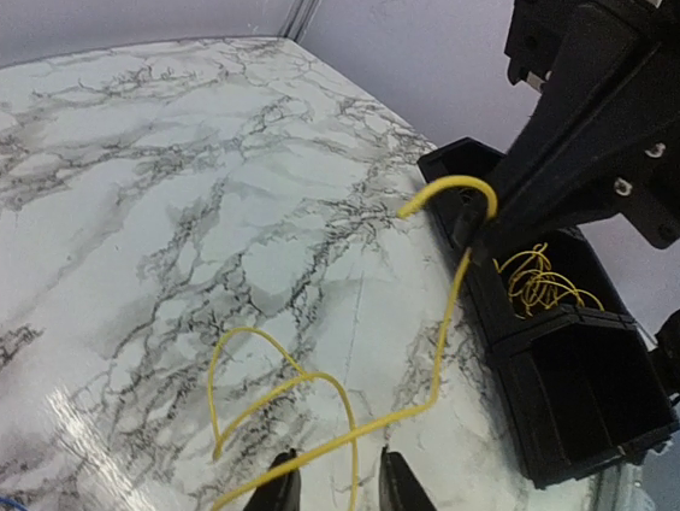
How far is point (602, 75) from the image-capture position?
0.08 m

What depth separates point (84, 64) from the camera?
358 millimetres

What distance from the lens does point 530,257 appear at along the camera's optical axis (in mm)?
381

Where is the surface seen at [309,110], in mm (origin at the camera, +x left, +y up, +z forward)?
(37, 181, 485)

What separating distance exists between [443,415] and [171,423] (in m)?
0.18

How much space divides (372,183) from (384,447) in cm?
27.6

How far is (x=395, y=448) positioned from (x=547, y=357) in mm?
173

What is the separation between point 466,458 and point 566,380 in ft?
0.57

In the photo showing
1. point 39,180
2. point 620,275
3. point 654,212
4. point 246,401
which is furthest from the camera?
point 620,275

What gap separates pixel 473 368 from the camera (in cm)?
31.4

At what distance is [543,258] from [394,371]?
0.686 feet

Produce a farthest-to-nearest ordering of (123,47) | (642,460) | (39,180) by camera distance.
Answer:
(123,47), (642,460), (39,180)

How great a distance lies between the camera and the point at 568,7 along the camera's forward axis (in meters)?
0.10

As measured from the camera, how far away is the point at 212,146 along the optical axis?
35.6cm

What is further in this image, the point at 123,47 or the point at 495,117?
the point at 495,117

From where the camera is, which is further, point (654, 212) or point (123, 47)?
point (123, 47)

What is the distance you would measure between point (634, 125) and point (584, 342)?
1.013 feet

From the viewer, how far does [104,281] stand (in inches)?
8.83

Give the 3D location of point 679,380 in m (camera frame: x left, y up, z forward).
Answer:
(-0.364, -0.132, 0.316)

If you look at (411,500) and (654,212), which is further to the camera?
(654,212)

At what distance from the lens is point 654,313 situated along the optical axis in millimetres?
530

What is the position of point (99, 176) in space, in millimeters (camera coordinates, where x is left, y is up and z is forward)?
(187, 62, 274)

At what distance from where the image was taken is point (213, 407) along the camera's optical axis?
20.7 centimetres
